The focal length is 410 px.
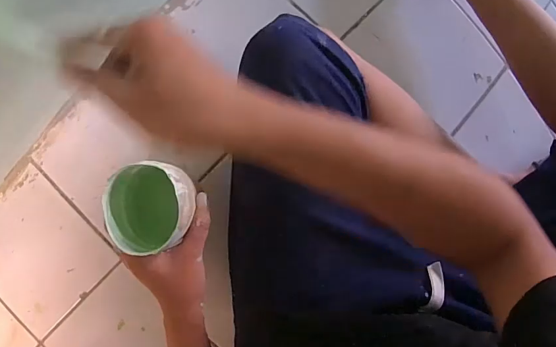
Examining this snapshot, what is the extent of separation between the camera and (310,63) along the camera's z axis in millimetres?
408

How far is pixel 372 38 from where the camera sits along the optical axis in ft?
1.877

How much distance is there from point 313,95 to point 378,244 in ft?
0.563

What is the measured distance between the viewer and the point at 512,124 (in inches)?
23.08

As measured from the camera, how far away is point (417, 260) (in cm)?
43.7

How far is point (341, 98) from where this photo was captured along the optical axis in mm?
418

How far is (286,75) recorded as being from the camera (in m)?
0.406

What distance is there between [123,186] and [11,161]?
23.3 centimetres

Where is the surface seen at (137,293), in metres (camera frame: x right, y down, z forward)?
(-0.202, 0.176, 0.551)

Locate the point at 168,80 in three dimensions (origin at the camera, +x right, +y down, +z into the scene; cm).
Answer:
(-6.2, -5.5, 22.6)

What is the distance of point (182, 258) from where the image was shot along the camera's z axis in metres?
0.414

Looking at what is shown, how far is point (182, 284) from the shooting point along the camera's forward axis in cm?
41.6

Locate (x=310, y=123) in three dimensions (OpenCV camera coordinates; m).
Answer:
(0.021, -0.031, 0.250)

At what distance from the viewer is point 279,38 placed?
0.418 m
